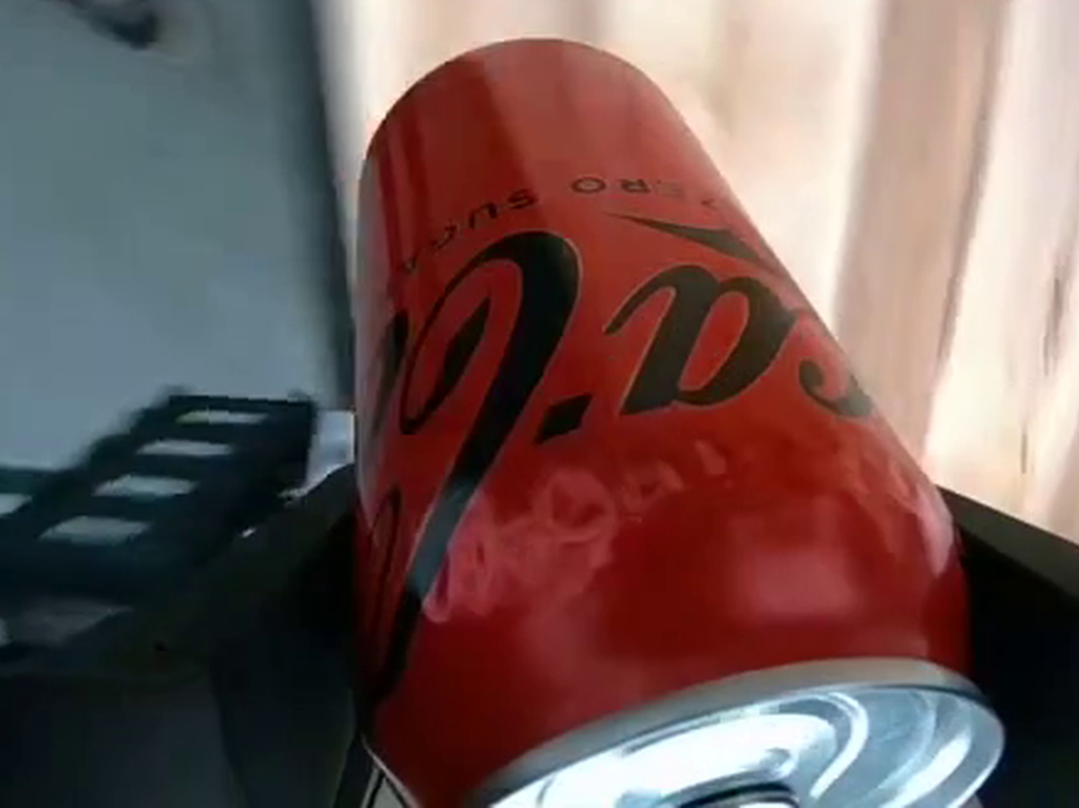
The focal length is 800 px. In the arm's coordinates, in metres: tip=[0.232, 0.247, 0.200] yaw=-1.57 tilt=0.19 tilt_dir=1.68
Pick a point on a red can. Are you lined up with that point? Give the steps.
Red can: at (635, 489)
Where the gripper would land: (654, 500)
Gap right in the image ≈ 0.001 m
Gap up in the image ≈ 0.022 m
Image right, in the arm's axes = (cos(yaw), sin(yaw)) = (cos(-1.57), sin(-1.57)) = (0.001, -1.000)
Image up, in the arm's axes = (-sin(yaw), cos(yaw)) = (1.000, 0.001)
Move = gap right · image right + gap up · image up = 0.001 · (0.001, -1.000) + 0.022 · (1.000, 0.001) = (0.022, -0.001) m
New position = tip + move = (0.232, 0.247) + (0.022, -0.001) = (0.254, 0.246) m
Length of the move = √(0.022² + (-0.001)²) = 0.022 m
Lined up (within 0.02 m)? 0.022 ≥ 0.02, so no
